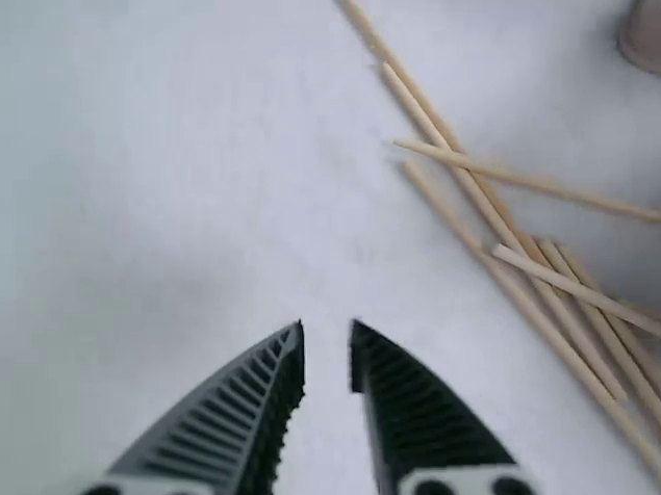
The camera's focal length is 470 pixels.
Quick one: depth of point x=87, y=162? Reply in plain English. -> The estimated depth of point x=87, y=162 from the camera is 9.9 in.
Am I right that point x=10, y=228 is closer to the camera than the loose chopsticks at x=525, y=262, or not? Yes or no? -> No.
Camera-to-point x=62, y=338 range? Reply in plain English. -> The range from the camera to point x=62, y=338 is 9.5 in.
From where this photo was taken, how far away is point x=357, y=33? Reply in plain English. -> In this image, the depth of point x=357, y=33 is roughly 9.3 in.
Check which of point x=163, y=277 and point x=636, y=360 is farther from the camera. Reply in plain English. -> In terms of distance to the camera, between point x=163, y=277 and point x=636, y=360 the larger belongs to point x=163, y=277.
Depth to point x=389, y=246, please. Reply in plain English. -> The z-distance from the camera to point x=389, y=246 is 8.7 in.
